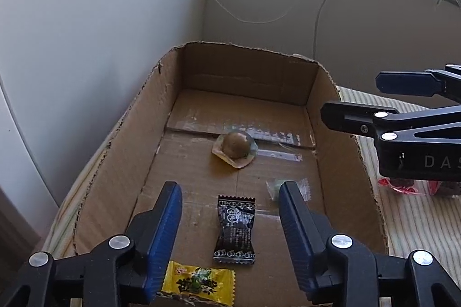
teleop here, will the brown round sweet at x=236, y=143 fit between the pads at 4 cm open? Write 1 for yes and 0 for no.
1
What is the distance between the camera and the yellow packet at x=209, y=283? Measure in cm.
15 cm
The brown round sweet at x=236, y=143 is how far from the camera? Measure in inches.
10 in
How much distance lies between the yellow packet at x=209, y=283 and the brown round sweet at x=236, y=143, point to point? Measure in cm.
13 cm
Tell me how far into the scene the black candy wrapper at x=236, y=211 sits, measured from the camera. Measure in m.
0.20 m
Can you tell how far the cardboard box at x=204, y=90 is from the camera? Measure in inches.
13 in
